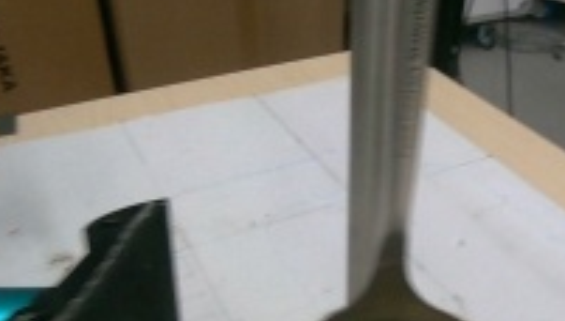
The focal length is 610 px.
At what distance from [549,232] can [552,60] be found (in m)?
2.169

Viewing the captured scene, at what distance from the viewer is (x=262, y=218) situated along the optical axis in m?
0.438

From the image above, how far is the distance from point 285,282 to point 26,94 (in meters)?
1.775

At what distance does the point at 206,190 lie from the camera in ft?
1.547

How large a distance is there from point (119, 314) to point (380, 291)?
0.465ft

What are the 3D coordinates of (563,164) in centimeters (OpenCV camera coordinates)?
(23.9, 0.3, 50.4)

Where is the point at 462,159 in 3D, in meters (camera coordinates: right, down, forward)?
(0.149, -0.001, 0.499)

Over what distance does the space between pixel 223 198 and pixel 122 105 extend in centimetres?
22.2

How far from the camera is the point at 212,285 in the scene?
14.96 inches

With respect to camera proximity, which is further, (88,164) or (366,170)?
(88,164)

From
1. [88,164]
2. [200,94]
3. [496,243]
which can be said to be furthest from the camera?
[200,94]

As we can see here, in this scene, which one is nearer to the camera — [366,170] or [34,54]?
[366,170]

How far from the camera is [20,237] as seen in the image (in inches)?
16.90

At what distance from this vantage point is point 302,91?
2.029ft

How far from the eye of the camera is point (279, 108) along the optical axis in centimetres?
58.7

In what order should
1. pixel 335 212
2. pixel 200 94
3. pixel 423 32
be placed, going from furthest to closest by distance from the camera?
pixel 200 94 → pixel 335 212 → pixel 423 32

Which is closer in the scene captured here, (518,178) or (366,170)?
(366,170)

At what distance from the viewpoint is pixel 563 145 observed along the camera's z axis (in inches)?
70.80

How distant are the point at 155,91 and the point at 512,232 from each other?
0.401m

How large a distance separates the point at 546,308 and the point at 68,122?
1.498 ft

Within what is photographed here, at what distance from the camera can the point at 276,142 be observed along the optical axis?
0.534m

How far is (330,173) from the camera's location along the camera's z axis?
0.486 m

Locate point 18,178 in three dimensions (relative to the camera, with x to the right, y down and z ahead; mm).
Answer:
(-205, 15, 495)
